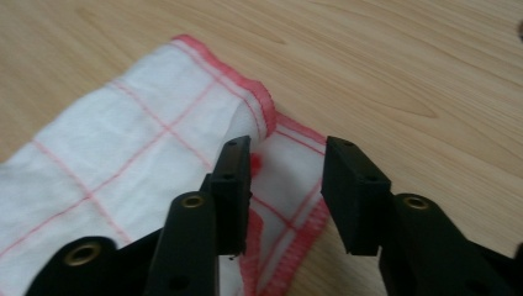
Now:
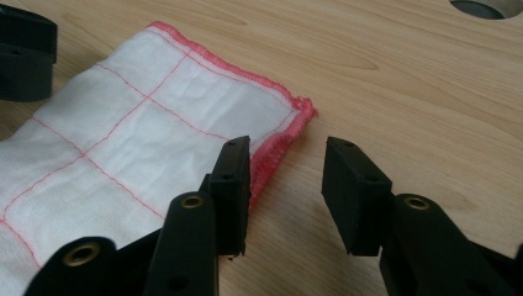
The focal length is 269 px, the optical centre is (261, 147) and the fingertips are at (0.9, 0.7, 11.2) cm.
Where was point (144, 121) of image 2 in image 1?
[162, 160]
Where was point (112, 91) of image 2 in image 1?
[128, 118]
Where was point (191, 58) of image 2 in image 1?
[222, 84]
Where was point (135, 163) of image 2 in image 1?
[147, 217]
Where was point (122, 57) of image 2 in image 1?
[142, 76]
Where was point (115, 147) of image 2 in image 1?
[127, 189]
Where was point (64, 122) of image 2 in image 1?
[69, 150]
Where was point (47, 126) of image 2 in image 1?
[48, 152]
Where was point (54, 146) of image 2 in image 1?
[55, 180]
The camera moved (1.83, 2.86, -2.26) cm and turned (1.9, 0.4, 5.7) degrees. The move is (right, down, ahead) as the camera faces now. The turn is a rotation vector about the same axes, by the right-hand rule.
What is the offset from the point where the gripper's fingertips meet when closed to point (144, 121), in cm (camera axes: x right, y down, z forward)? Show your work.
Same point in image 1: (162, 160)
Lens distortion: small
Without the rotation = (162, 160) rotated by (-1.9, -0.4, -5.7) degrees = (162, 179)
Disparity in y = 179 − 121 = 58 px
Pixels from centre = 179 − 147 = 32 px
Depth = (focal length × move down − pixels from centre × move ahead) / disparity = (269 × 2.86 − 32 × (-2.26)) / 58 = (769.34 − (-72.32)) / 58 = 841.66 / 58 = 14.5 cm
Right of the camera = (x − centre x) × depth / focal length = (144 − 261) × 14.5 / 269 = -6.3 cm
Down from the camera = (y − centre y) × depth / focal length = (121 − 147) × 14.5 / 269 = -1.4 cm
From the fingertips = (right, down, depth) − fingertips = (-6.3, -1.4, 14.5) − (0.9, 0.7, 11.2) = (-7.2, -2.1, 3.3) cm
Between the fingers? no
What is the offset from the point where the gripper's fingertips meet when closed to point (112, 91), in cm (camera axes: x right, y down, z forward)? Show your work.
Same point in image 1: (128, 118)
Lens distortion: small
Without the rotation = (128, 118) rotated by (-1.9, -0.4, -5.7) degrees = (124, 140)
Disparity in y = 140 − 91 = 49 px
Pixels from centre = 140 − 147 = -7 px
Depth = (focal length × move down − pixels from centre × move ahead) / disparity = (269 × 2.86 − (-7) × (-2.26)) / 49 = (769.34 − 15.82) / 49 = 753.52 / 49 = 15.4 cm
Right of the camera = (x − centre x) × depth / focal length = (112 − 261) × 15.4 / 269 = -8.5 cm
Down from the camera = (y − centre y) × depth / focal length = (91 − 147) × 15.4 / 269 = -3.2 cm
From the fingertips = (right, down, depth) − fingertips = (-8.5, -3.2, 15.4) − (0.9, 0.7, 11.2) = (-9.4, -3.9, 4.2) cm
Between the fingers? no
